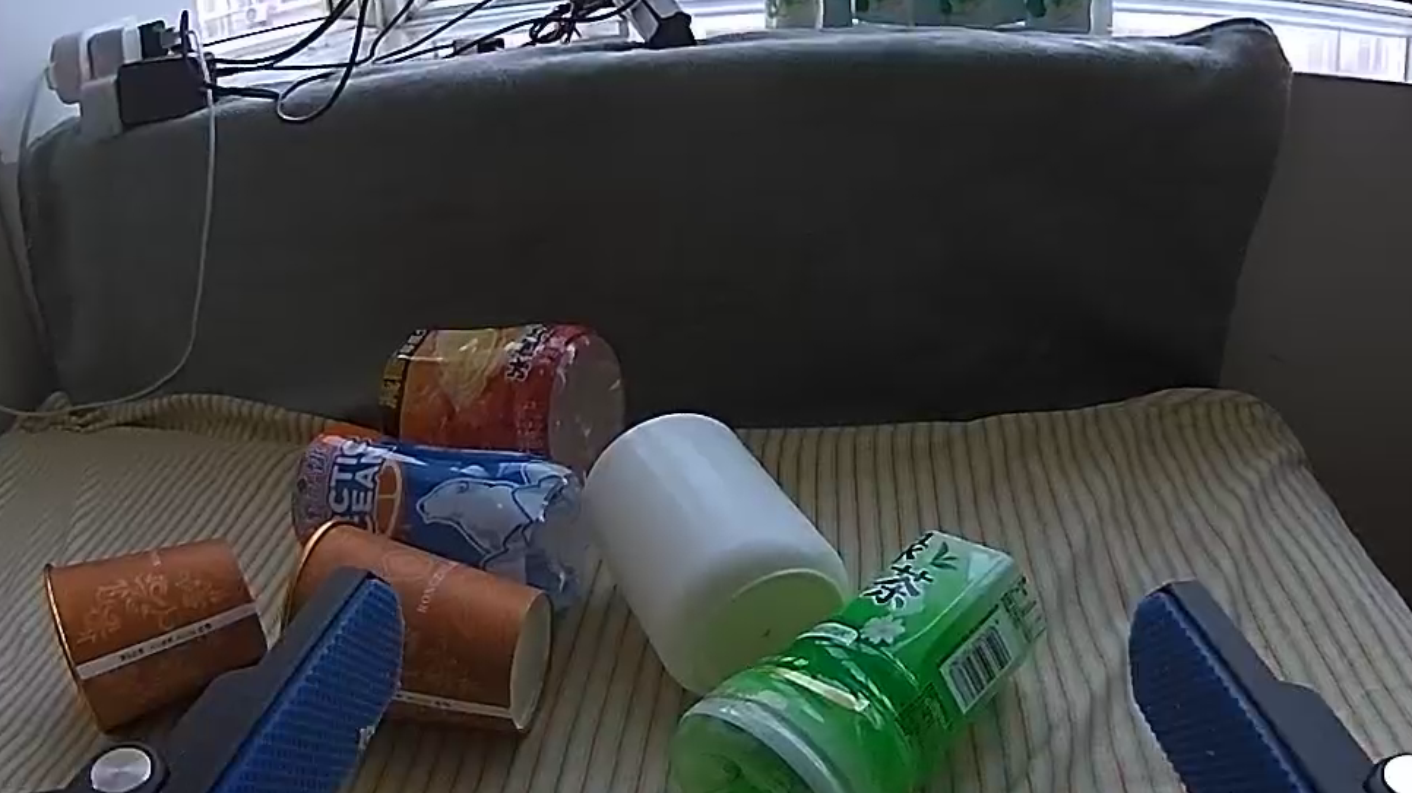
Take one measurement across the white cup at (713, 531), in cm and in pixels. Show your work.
Physical span ≈ 6.4 cm
Endpoints: (622, 588), (781, 490)
Span in the image = √((781 − 622)² + (588 − 490)²) = 187 px
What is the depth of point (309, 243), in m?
0.474
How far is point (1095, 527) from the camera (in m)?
0.355
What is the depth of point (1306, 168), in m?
0.434
